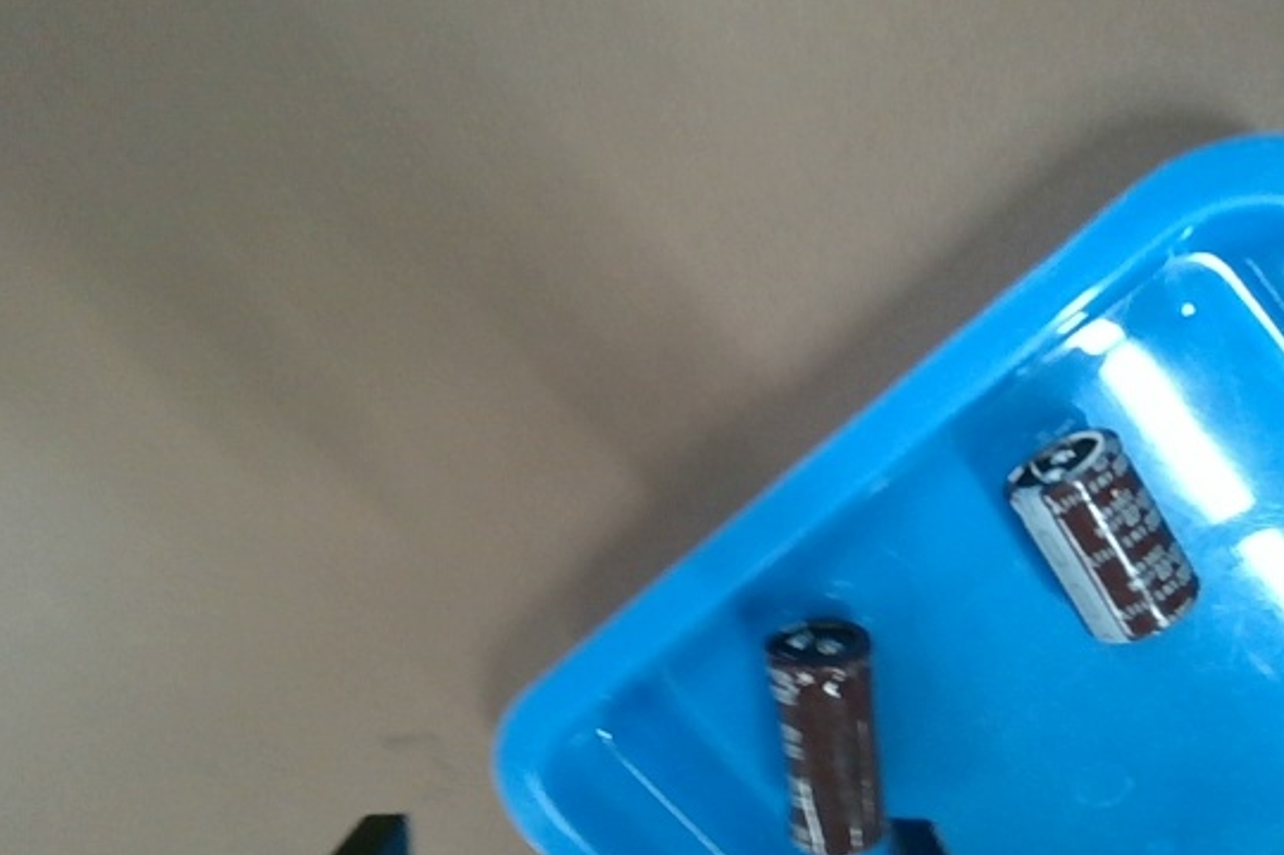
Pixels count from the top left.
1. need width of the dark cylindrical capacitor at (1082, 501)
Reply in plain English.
2.7 cm wide.
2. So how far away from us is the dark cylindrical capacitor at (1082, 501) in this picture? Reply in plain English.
21.5 cm.
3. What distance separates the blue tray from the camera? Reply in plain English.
Estimated at 22.4 cm.
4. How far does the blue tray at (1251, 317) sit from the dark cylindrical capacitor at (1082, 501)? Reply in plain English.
Around 6.5 cm, point to point.
